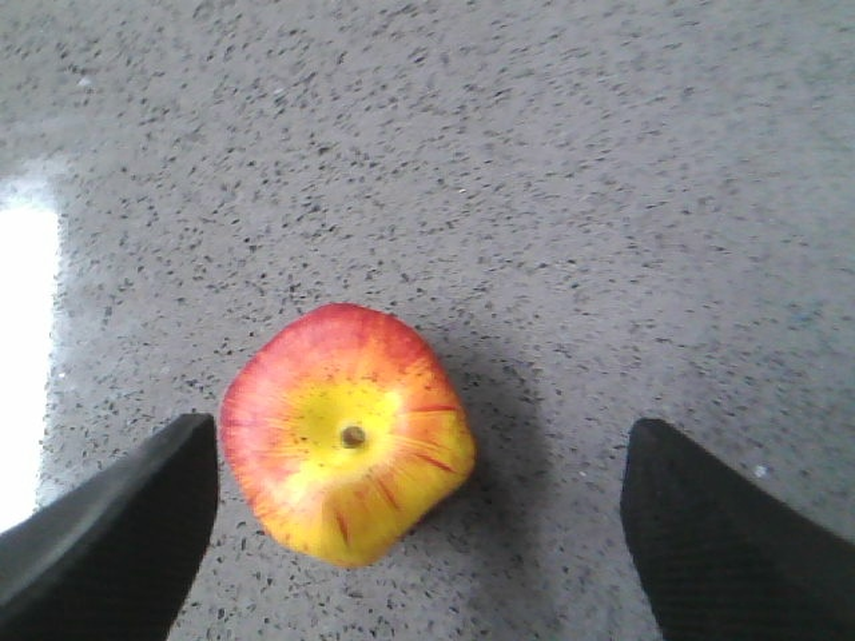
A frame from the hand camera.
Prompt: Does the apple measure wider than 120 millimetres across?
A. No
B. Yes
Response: A

